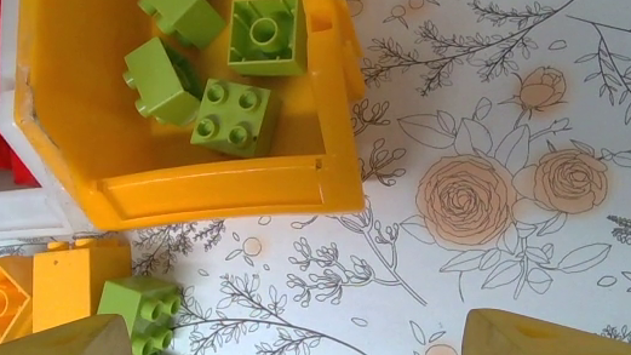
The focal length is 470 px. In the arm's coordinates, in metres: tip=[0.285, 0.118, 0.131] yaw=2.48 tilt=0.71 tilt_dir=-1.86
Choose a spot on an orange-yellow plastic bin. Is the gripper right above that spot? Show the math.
Orange-yellow plastic bin: at (82, 81)
Going straight down, the gripper lands at: (376, 289)
Error right in the picture ≈ -0.107 m
Error up in the picture ≈ 0.087 m
Picture right, in the arm's axes = (cos(yaw), sin(yaw)) = (cos(2.48), sin(2.48)) = (-0.789, 0.614)
Picture up, in the arm's axes = (-sin(yaw), cos(yaw)) = (-0.614, -0.789)
Move = error right × picture right + error up × picture up = -0.107 × (-0.789, 0.614) + 0.087 × (-0.614, -0.789) = (0.031, -0.134) m
Goal = tip + move = (0.285, 0.118) + (0.031, -0.134) = (0.316, -0.016) m
Length of the move = √(0.031² + (-0.134)²) = 0.138 m
Lined up (within 0.02 m)? 0.138 ≥ 0.02, so no
